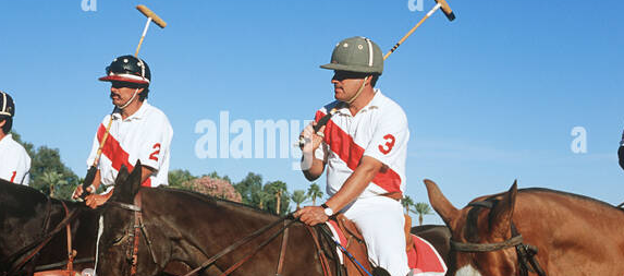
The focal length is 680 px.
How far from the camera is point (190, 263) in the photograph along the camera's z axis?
4033 mm

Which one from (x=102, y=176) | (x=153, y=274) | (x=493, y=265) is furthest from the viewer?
(x=102, y=176)

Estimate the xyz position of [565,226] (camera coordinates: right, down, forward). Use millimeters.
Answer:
(1195, 426, 3345)

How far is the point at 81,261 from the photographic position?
456 centimetres

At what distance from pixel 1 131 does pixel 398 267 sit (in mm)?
4333

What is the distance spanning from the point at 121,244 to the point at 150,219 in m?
0.26

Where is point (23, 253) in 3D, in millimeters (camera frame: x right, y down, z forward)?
(-2021, 805, 4590)

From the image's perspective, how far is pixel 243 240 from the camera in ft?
13.2

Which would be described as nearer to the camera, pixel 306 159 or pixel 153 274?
pixel 153 274

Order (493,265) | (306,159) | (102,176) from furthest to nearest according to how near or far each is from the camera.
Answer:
(102,176)
(306,159)
(493,265)

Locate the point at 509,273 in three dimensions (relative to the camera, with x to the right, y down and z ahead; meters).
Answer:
(0.86, 0.60, 3.07)

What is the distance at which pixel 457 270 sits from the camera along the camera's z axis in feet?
10.2

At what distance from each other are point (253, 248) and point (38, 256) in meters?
1.71

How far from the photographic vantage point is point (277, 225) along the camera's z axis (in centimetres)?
415

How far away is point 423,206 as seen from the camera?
35.9 metres

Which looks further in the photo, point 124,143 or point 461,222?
point 124,143

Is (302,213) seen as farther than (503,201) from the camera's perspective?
Yes

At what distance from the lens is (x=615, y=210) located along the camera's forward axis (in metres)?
3.61

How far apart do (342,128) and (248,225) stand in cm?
100

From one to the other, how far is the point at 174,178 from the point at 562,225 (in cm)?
5002

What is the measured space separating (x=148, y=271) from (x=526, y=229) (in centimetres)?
201

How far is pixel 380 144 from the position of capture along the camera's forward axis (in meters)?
4.45

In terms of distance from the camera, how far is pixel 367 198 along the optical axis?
4.57m
